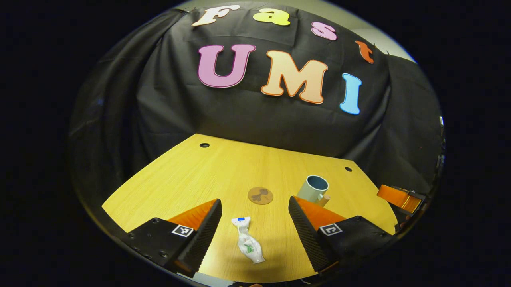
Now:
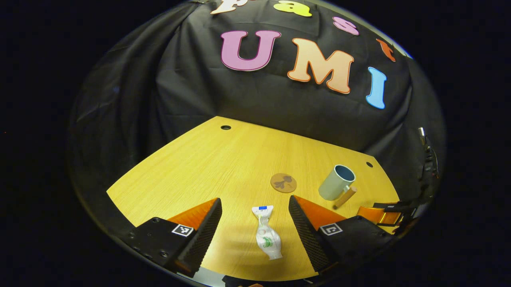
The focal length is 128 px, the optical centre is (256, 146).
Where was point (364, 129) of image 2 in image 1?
[340, 136]
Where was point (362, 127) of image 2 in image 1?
[338, 134]
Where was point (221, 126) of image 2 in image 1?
[200, 144]
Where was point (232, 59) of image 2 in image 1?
[208, 76]
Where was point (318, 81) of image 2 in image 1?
[291, 94]
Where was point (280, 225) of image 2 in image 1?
[259, 233]
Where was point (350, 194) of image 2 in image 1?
[324, 202]
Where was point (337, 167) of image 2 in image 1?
[309, 178]
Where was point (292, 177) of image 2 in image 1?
[268, 190]
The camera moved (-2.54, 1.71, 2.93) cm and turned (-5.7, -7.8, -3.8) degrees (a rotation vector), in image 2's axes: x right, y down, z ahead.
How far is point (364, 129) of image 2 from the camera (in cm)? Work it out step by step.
Match in image 1: (340, 136)
Lens distortion: too large to triangulate
Depth by eye ≈ 52.5 cm
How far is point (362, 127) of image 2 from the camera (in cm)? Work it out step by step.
Match in image 1: (338, 134)
Lens distortion: too large to triangulate
Depth by eye ≈ 52.4 cm
